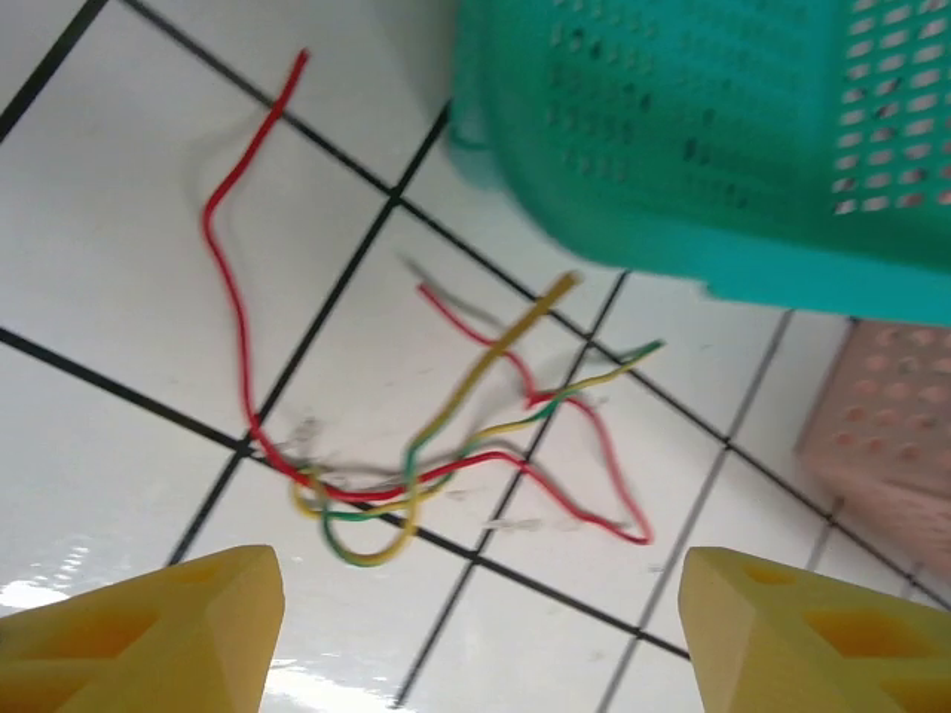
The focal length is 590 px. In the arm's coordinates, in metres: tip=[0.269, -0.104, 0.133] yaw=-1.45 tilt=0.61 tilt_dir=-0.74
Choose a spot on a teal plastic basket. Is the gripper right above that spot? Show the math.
Teal plastic basket: pixel (697, 135)
Spot straight below the gripper: (313, 436)
Error right in the image ≈ 0.168 m
Error up in the image ≈ 0.121 m
Image right, in the arm's axes = (cos(yaw), sin(yaw)) = (cos(-1.45), sin(-1.45)) = (0.121, -0.993)
Image up, in the arm's axes = (-sin(yaw), cos(yaw)) = (0.993, 0.121)
Move = error right × image right + error up × image up = 0.168 × (0.121, -0.993) + 0.121 × (0.993, 0.121) = (0.140, -0.152) m
New position = tip + move = (0.269, -0.104) + (0.140, -0.152) = (0.409, -0.256) m
Distance to move = √(0.140² + (-0.152)²) = 0.207 m
Lined up (within 0.02 m)? 0.207 ≥ 0.02, so no
